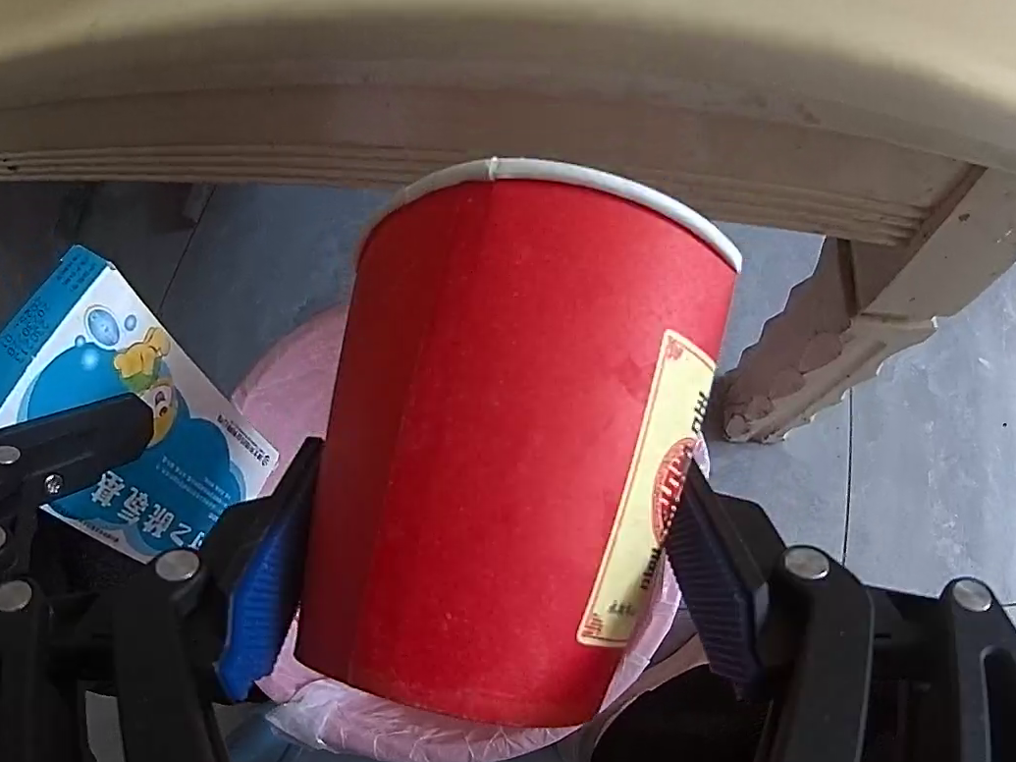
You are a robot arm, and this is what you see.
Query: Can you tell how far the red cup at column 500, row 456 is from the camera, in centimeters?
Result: about 8.2 cm
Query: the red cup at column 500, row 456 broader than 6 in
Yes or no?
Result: no
